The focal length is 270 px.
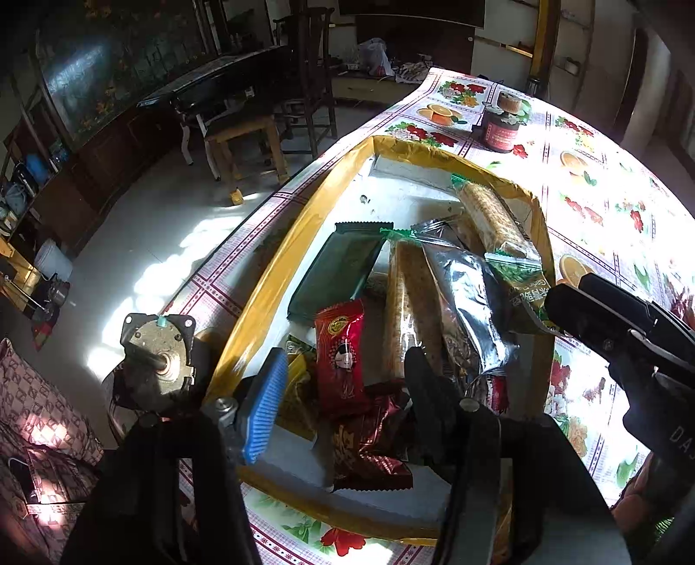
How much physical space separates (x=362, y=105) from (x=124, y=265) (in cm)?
219.4

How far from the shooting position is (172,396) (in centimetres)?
11.3

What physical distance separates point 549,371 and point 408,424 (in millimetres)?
97

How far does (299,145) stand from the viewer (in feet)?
5.366

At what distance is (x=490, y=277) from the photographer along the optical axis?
0.146m

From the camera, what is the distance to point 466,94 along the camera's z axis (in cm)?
38.8

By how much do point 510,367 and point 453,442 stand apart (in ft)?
0.365

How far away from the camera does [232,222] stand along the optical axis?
1.343 metres

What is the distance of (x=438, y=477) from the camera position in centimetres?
12.9

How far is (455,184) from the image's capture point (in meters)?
0.218

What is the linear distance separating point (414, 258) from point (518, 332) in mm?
81

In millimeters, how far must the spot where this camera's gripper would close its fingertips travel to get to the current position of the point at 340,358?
11

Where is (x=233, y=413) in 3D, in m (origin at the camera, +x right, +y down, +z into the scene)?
(-0.036, 0.041, 0.073)

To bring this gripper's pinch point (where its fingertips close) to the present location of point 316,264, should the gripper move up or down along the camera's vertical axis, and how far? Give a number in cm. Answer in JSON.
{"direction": "up", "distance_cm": 5.2}

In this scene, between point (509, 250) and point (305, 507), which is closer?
point (305, 507)

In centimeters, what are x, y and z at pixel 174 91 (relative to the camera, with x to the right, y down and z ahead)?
(-86.5, -99.1, 87.1)

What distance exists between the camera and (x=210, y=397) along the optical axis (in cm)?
12.5

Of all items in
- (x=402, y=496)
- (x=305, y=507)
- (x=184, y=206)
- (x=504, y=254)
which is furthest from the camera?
(x=184, y=206)

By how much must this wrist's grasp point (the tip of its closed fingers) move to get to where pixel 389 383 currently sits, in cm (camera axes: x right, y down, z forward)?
(2.4, 1.7, 0.5)

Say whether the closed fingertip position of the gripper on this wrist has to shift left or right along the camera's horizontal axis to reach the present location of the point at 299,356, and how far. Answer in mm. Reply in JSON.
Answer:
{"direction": "left", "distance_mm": 27}

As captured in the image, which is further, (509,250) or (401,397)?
(509,250)

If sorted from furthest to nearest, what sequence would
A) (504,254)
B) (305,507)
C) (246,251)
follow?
1. (246,251)
2. (504,254)
3. (305,507)

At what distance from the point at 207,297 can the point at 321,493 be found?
0.173m

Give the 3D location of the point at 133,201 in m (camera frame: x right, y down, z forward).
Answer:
(-1.759, -0.709, 1.622)

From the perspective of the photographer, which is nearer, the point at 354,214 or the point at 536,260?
the point at 536,260

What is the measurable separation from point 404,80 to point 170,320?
2237 millimetres

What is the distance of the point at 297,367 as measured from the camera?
150 mm
